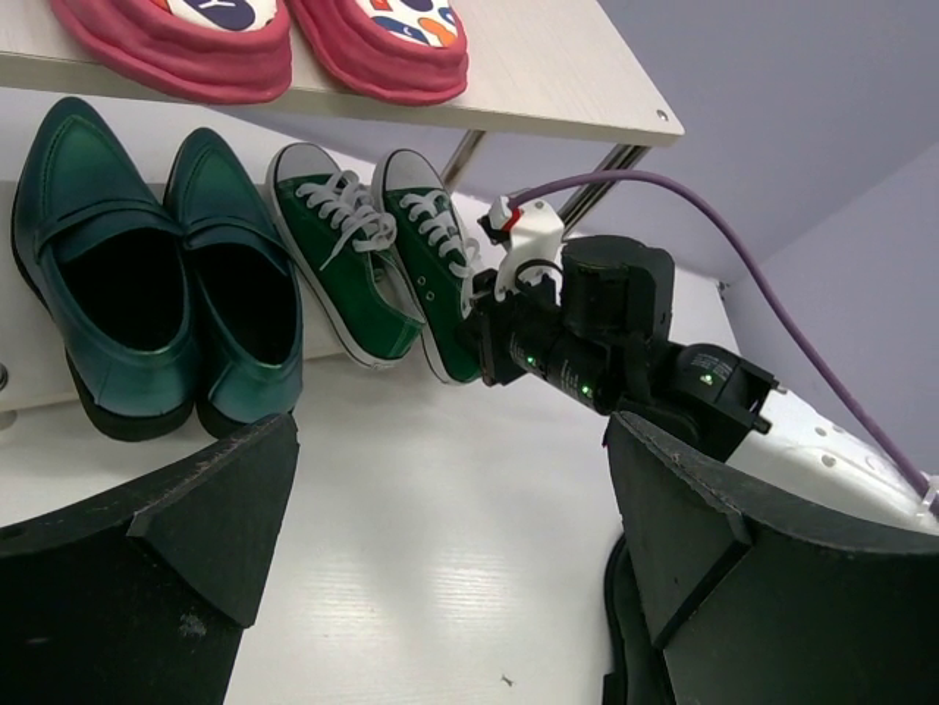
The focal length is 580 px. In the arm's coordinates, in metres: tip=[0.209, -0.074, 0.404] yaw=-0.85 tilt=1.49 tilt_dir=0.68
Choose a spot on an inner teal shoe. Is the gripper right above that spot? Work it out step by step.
Inner teal shoe: pixel (96, 243)
Spot straight below the gripper: (232, 636)
Error right in the picture ≈ -0.156 m
Error up in the picture ≈ 0.212 m
Picture right, in the arm's axes = (cos(yaw), sin(yaw)) = (cos(-0.85), sin(-0.85)) = (0.660, -0.751)
Picture up, in the arm's axes = (-sin(yaw), cos(yaw)) = (0.751, 0.660)
Move = error right · picture right + error up · picture up = -0.156 · (0.660, -0.751) + 0.212 · (0.751, 0.660) = (0.056, 0.257) m
Target = tip + move = (0.209, -0.074) + (0.056, 0.257) = (0.265, 0.183) m
Distance to move = √(0.056² + 0.257²) = 0.263 m
Lined up (within 0.02 m)? 0.263 ≥ 0.02, so no
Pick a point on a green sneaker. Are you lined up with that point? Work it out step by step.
Green sneaker: pixel (338, 238)
Spot straight below the gripper: (232, 636)
Error right in the picture ≈ 0.008 m
Error up in the picture ≈ 0.318 m
Picture right, in the arm's axes = (cos(yaw), sin(yaw)) = (cos(-0.85), sin(-0.85)) = (0.660, -0.751)
Picture up, in the arm's axes = (-sin(yaw), cos(yaw)) = (0.751, 0.660)
Move = error right · picture right + error up · picture up = 0.008 · (0.660, -0.751) + 0.318 · (0.751, 0.660) = (0.244, 0.204) m
Target = tip + move = (0.209, -0.074) + (0.244, 0.204) = (0.453, 0.130) m
Distance to move = √(0.244² + 0.204²) = 0.318 m
Lined up (within 0.02 m)? 0.318 ≥ 0.02, so no
